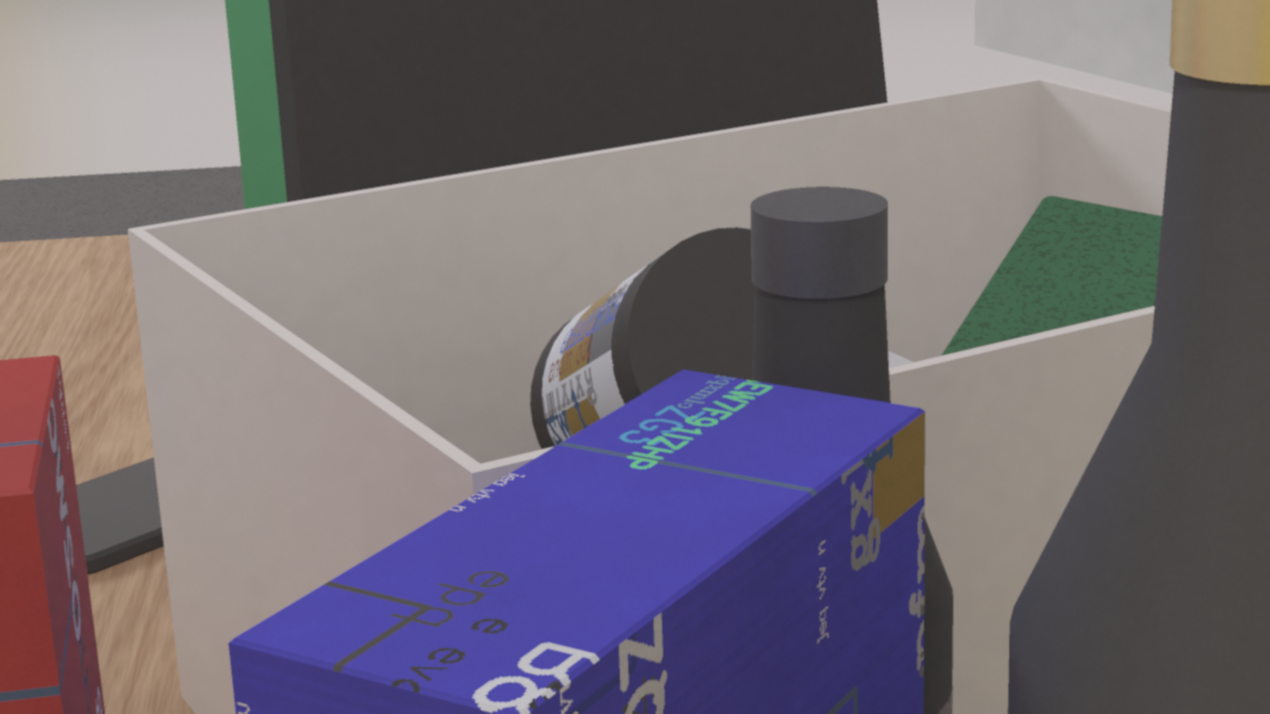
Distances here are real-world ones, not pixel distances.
Question: Find the distance between the spot at <301, 115> and the spot at <547, 313>.
Answer: 48.7 cm

Question: Find the distance between the spot at <195, 670> and the spot at <1204, 578>.
Answer: 47.4 cm

Question: Find the distance between the spot at <111, 374> and the spot at <920, 249>.
Answer: 44.6 cm

Question: is the spot at <111, 374> closer than 60 cm to the camera
Write 1 for yes and 0 for no.
Answer: 0

